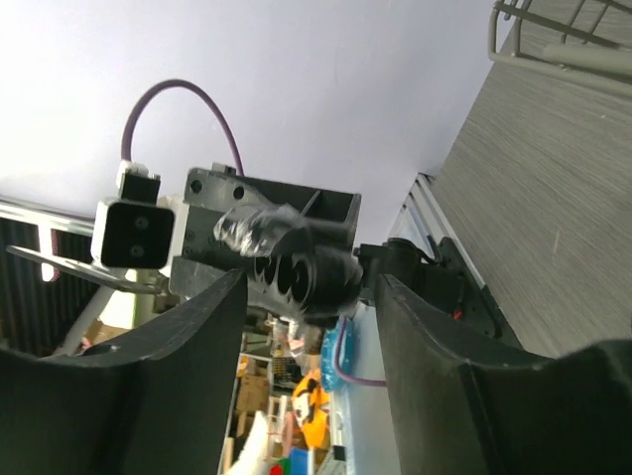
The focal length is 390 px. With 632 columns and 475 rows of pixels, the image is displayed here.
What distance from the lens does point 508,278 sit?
437 mm

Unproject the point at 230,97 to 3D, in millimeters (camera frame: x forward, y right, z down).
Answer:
(672, -148, -242)

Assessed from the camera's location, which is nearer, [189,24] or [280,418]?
[189,24]

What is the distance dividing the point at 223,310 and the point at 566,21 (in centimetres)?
53.4

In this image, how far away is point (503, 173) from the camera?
1.616 feet

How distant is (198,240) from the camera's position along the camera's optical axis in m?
0.233

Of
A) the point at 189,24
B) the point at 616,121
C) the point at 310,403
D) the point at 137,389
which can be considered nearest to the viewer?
the point at 137,389

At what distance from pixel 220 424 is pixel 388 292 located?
6.4 cm

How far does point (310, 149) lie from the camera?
728mm

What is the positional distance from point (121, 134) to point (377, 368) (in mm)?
642

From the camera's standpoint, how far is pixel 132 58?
634mm

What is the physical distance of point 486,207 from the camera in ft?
1.680

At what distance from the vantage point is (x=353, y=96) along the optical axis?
2.218 feet

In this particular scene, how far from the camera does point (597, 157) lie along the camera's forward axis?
0.357 m

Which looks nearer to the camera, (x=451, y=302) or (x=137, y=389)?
(x=137, y=389)

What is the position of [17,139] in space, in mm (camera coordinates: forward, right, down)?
(704, -546, -179)

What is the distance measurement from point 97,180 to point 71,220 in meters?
0.100

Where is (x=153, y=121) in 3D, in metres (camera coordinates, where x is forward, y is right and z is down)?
(0.692, -0.291, -0.207)

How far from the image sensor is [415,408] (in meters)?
0.092

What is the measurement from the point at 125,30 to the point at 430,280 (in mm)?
601

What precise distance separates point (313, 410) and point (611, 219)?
258.8cm

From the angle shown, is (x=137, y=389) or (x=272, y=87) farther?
(x=272, y=87)

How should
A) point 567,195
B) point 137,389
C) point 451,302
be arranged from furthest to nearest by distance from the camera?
point 451,302, point 567,195, point 137,389
